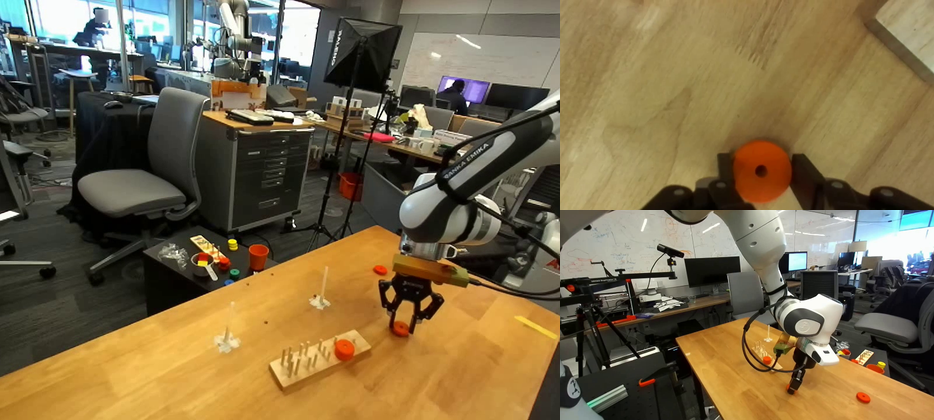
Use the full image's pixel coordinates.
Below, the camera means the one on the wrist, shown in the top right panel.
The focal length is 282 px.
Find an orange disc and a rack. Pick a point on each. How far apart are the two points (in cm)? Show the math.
Orange disc: pixel (761, 190), depth ≈ 15.9 cm
Rack: pixel (916, 30), depth ≈ 15.6 cm
Offset in the image plane ≈ 12.3 cm
Depth offset = 15.9 − 15.6 = 0.3 cm
Straight-line distance = √(offset in the image plane² + depth offset²) = √(12.3² + 0.3²) = 12.3 cm
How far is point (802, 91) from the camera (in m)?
0.173
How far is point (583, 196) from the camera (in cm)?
18.5
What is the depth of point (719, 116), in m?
0.177
